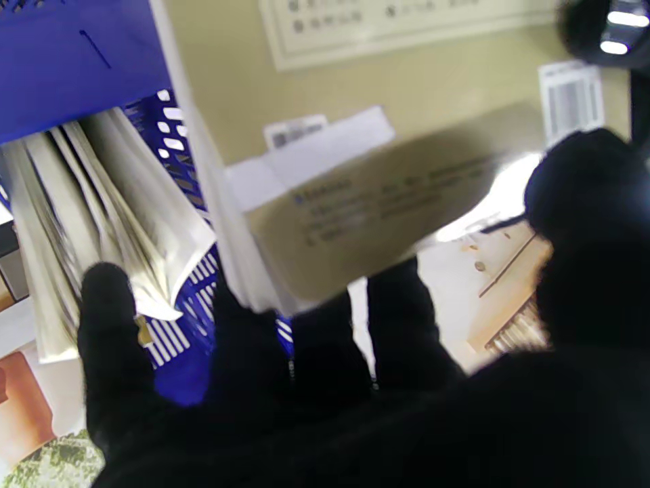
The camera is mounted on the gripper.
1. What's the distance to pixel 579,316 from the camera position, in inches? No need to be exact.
That's 3 inches.
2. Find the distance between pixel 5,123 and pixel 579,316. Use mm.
That's roughly 221 millimetres.
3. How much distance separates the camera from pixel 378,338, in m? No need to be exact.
Estimated at 0.11 metres.
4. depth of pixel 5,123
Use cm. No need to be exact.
It's 15 centimetres away.
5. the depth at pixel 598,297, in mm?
Depth: 67 millimetres.
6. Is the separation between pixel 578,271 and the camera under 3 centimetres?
No.
